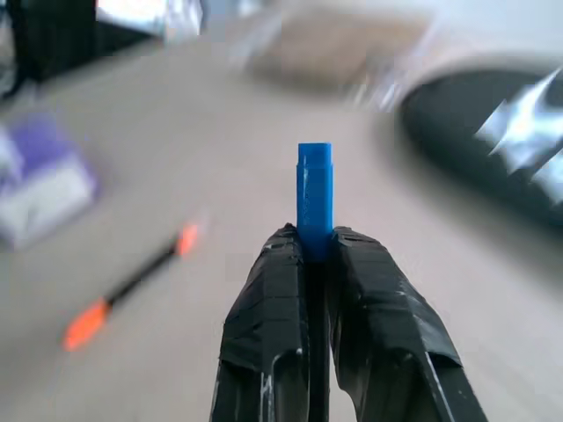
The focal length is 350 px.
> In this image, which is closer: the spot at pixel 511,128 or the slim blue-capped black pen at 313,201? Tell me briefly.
Should be the slim blue-capped black pen at 313,201.
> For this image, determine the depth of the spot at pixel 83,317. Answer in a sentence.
It's roughly 0.258 m from the lens.
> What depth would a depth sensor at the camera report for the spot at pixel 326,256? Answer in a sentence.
That's 0.090 m.
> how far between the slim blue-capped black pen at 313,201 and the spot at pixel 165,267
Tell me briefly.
Just about 0.214 m.
